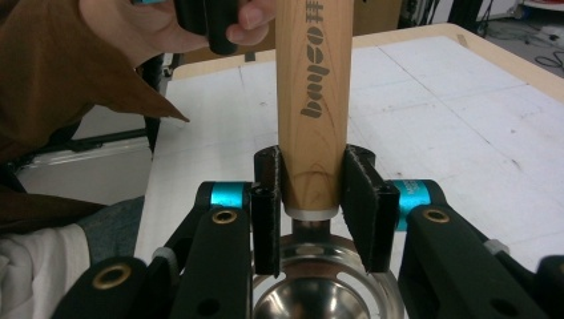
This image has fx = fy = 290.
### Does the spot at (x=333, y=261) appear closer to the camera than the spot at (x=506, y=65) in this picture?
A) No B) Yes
B

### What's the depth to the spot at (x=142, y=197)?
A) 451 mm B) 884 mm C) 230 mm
A

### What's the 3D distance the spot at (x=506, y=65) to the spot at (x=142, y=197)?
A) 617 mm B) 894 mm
A

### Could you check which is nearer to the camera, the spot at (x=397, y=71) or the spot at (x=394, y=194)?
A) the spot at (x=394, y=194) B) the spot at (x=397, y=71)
A

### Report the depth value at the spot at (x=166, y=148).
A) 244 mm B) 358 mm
B

